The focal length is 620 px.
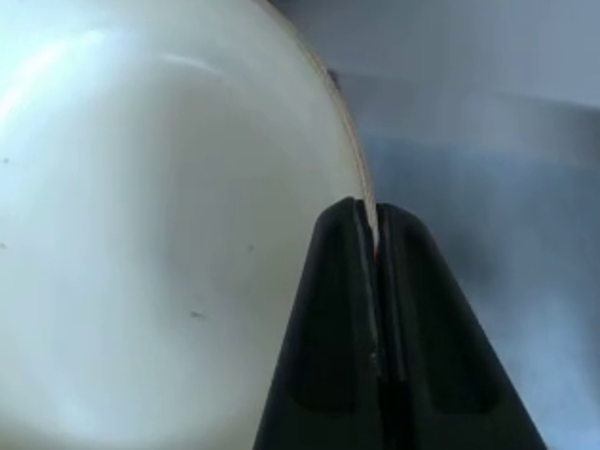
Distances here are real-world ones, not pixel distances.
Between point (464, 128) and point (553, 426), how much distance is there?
0.452 metres

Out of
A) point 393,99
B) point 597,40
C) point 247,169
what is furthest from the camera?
point 393,99

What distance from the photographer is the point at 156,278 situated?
0.182 meters

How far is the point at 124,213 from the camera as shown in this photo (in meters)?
0.183

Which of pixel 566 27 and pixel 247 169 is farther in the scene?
pixel 566 27

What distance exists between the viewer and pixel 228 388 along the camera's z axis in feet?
0.574

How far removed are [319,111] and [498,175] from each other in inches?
30.85

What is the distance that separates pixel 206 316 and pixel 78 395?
0.047 meters

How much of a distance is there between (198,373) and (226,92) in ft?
0.261

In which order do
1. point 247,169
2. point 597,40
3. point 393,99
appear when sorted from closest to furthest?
point 247,169 < point 597,40 < point 393,99

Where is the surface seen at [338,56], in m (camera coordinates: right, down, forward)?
(0.036, -0.153, 0.567)

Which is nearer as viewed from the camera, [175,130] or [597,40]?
[175,130]

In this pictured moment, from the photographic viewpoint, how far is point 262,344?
0.171m

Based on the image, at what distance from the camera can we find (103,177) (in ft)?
0.605

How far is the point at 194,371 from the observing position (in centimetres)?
17.8

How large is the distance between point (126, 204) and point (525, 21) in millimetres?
445

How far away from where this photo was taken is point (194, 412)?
177mm

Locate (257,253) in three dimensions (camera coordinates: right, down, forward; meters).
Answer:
(-0.012, 0.008, 0.171)

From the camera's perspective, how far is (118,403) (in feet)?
0.601

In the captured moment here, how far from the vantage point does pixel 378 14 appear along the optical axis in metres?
0.556

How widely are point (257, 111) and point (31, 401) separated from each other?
0.359 feet

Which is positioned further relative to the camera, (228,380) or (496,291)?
(496,291)

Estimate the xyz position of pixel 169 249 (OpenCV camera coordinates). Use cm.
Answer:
(-3.7, 0.7, 18.0)
